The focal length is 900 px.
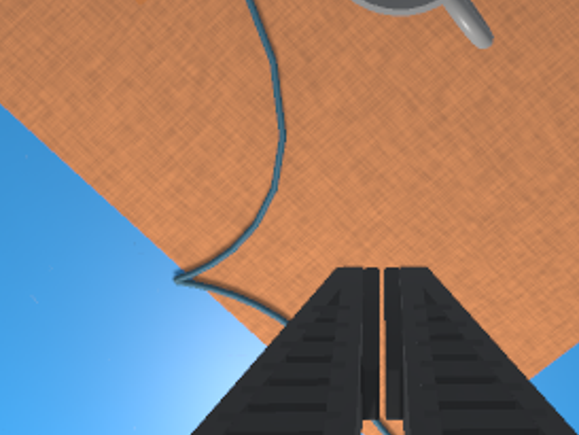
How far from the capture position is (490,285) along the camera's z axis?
0.536 m

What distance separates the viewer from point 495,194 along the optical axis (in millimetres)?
511

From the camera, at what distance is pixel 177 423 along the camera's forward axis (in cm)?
59.9

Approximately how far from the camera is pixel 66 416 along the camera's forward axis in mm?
606
